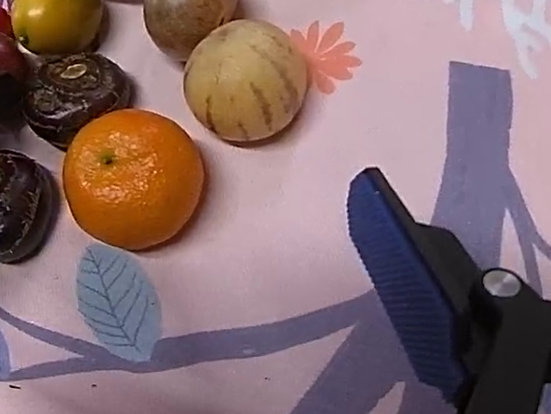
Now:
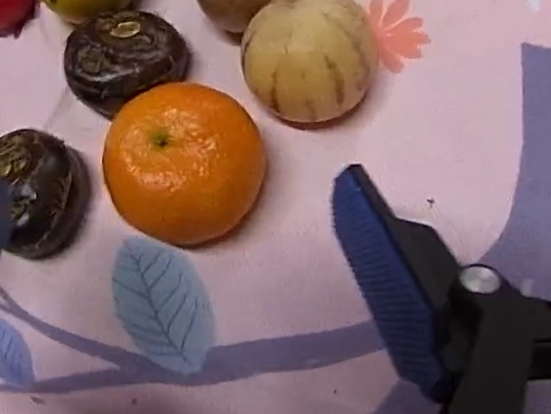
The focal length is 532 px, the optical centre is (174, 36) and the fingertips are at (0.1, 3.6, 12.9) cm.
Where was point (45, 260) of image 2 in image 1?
[18, 264]
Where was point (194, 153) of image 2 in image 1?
[135, 170]
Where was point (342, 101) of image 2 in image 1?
[271, 122]
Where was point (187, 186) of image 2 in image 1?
[129, 198]
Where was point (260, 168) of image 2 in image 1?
[198, 182]
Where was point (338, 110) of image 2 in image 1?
[268, 130]
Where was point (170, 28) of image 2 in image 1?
[114, 67]
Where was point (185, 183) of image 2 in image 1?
[128, 196]
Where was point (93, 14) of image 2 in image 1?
[51, 55]
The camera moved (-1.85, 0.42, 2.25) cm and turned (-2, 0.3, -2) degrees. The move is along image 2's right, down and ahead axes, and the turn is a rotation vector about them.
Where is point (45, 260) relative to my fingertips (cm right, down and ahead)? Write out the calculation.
Same point in image 1: (18, 264)
Lens distortion: too large to triangulate
Depth ≈ 15.5 cm
Right of the camera ≈ -4.1 cm
Down from the camera ≈ 7.1 cm
Offset = (right, down, depth) − fingertips = (-4.1, 7.1, 15.5) − (0.1, 3.6, 12.9) = (-4.2, 3.5, 2.6) cm
Between the fingers? no
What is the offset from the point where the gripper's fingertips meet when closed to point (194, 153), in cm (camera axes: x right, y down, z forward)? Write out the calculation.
Same point in image 1: (135, 170)
Lens distortion: small
Without the rotation = (135, 170) rotated by (2, -0.3, 2) degrees = (128, 149)
Disparity in x = 128 − 194 = -66 px
Pixels from centre = 128 − 174 = -46 px
Depth = (focal length × move right − pixels from centre × move ahead) / disparity = (532 × (-1.85) − (-46) × 2.25) / (-66) = (-984.2 − (-103.5)) / (-66) = -880.7 / (-66) = 13.3 cm
Right of the camera = (x − centre x) × depth / focal length = (194 − 174) × 13.3 / 532 = 0.5 cm
Down from the camera = (y − centre y) × depth / focal length = (153 − 36) × 13.3 / 532 = 2.9 cm
Offset = (right, down, depth) − fingertips = (0.5, 2.9, 13.3) − (0.1, 3.6, 12.9) = (0.4, -0.7, 0.4) cm
Between the fingers? maybe
